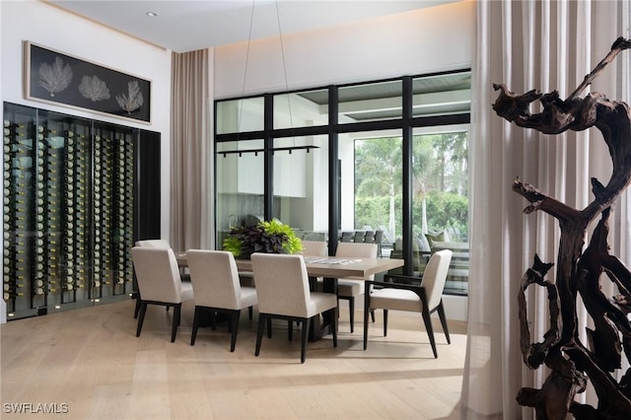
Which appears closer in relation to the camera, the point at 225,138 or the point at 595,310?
the point at 595,310

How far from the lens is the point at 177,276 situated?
4.24 metres

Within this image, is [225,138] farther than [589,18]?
Yes

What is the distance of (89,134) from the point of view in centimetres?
577

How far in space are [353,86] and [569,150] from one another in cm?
401

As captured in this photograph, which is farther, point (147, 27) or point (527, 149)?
point (147, 27)

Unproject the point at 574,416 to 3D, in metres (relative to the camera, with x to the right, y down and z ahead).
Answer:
(1.05, 0.84, 1.94)

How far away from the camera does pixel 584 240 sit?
6.20 ft

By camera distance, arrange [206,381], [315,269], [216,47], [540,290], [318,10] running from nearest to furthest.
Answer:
[540,290] < [206,381] < [315,269] < [318,10] < [216,47]

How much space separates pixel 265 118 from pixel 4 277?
3550mm

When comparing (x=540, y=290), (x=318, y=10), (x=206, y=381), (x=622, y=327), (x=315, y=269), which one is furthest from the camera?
(x=318, y=10)

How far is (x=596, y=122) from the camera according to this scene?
181 centimetres

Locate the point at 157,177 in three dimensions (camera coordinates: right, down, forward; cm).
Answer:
(-222, -45, 674)

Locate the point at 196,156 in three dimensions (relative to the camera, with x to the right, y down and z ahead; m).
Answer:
(-1.70, -0.77, 6.86)

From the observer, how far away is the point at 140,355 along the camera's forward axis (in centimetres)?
379

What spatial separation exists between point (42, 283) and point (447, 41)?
5126mm

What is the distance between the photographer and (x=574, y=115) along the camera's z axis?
70.2 inches

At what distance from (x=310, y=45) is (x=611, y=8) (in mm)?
4371

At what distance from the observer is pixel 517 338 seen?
2.36 metres

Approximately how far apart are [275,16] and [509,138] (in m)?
3.80

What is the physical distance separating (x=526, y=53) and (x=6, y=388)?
359 cm

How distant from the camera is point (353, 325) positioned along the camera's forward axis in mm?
4660

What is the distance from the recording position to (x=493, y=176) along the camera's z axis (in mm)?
2414
